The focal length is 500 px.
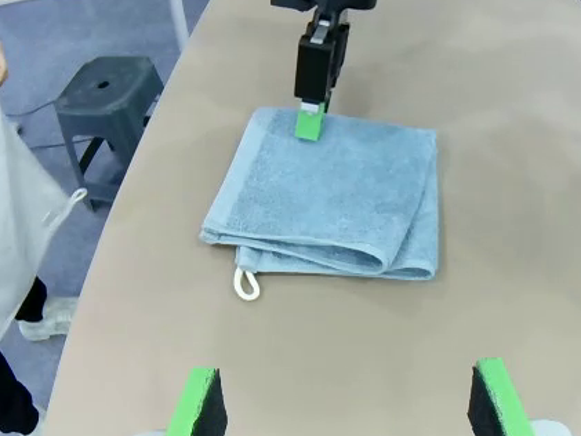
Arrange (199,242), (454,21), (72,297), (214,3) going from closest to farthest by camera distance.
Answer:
(199,242)
(454,21)
(214,3)
(72,297)

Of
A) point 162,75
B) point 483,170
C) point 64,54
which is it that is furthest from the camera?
point 64,54

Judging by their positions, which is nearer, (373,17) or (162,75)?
(373,17)

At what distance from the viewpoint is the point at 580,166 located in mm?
472

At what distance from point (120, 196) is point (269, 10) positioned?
1.188 ft

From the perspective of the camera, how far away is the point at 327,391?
0.353m

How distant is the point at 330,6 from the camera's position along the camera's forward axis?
0.382 m

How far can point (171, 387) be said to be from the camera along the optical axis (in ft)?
1.191

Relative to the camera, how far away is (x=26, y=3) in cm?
268.7

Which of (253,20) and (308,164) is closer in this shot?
(308,164)

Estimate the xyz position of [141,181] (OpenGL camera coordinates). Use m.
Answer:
(-0.152, 0.038, -0.493)

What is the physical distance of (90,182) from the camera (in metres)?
1.672

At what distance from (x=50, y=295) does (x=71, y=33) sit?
5.415 ft

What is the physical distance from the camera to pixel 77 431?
344 mm

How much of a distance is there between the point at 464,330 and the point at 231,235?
21.2 cm

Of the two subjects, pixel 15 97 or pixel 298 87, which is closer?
pixel 298 87

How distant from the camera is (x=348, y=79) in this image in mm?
568

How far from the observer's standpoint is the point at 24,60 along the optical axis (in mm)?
2278

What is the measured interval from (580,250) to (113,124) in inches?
47.66

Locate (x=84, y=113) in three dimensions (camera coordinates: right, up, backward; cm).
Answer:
(-57.6, 29.1, -130.1)

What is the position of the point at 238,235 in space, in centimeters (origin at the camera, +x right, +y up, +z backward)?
(-4.6, -1.5, -43.2)

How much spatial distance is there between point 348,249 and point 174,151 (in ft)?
0.715

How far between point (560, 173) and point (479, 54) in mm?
212
